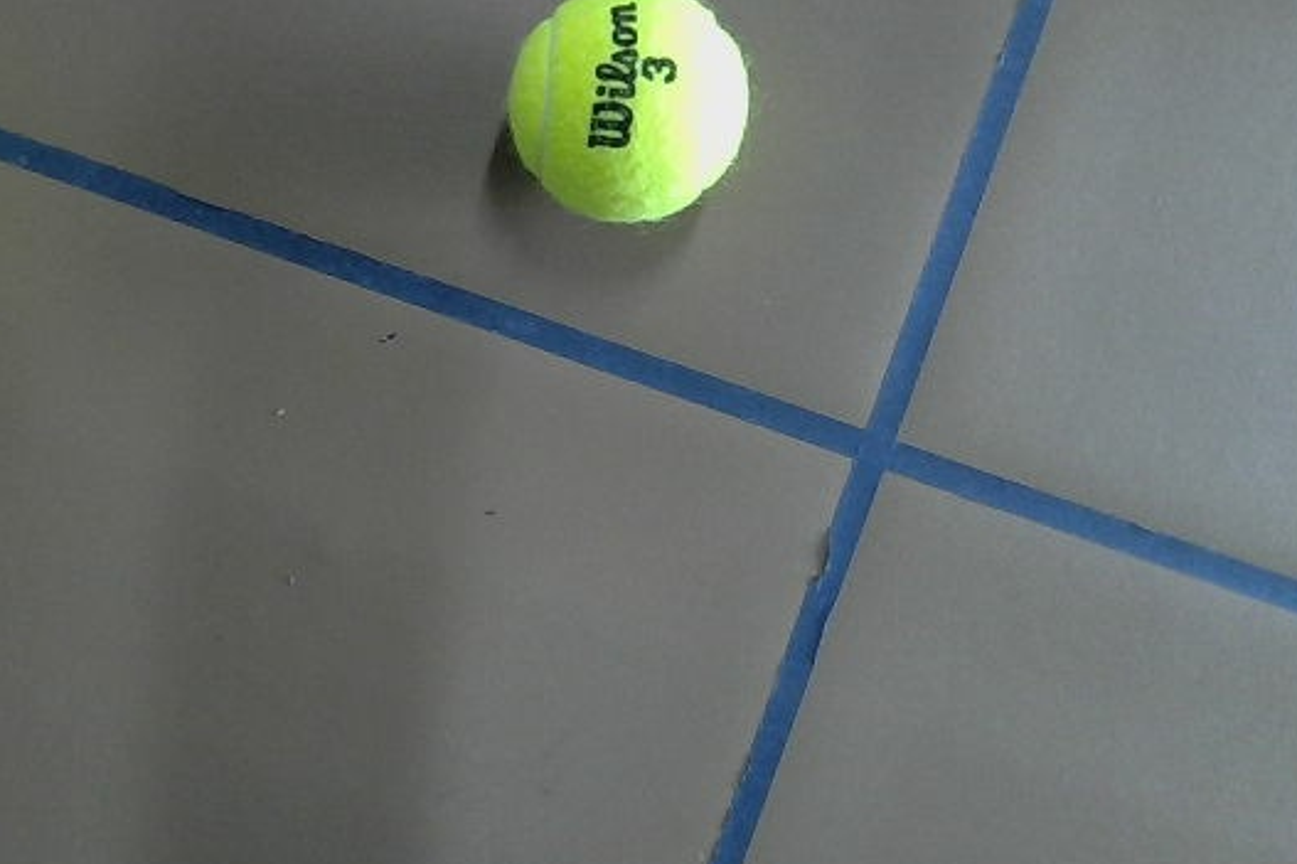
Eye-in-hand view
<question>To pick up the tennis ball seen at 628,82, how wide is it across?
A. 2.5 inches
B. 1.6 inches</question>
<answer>A. 2.5 inches</answer>
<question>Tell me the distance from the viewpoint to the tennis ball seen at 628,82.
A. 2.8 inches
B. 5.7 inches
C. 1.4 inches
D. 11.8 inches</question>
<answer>D. 11.8 inches</answer>
